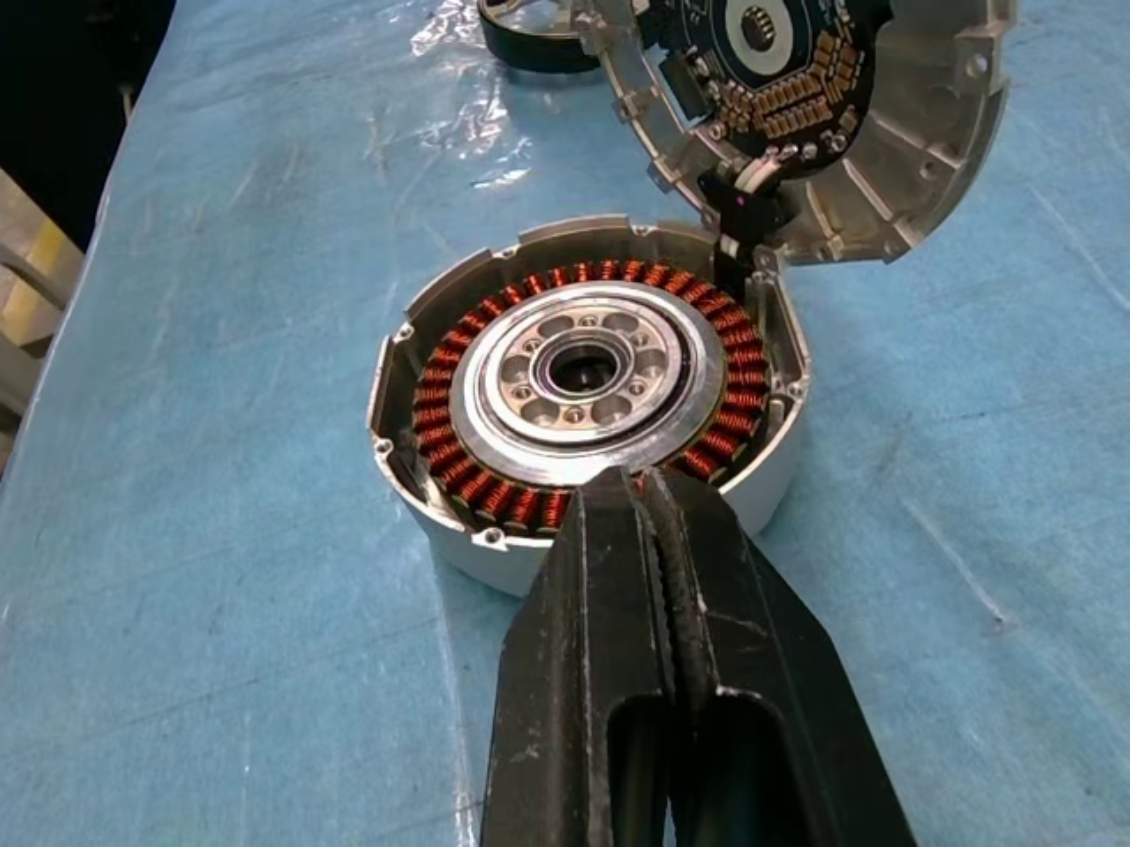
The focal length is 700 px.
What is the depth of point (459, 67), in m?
0.341
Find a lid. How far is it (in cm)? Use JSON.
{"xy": [866, 104], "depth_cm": 11.9}
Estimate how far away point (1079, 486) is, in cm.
15.2
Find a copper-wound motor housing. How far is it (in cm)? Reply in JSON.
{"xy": [484, 486], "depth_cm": 14.3}
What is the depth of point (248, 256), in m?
0.274
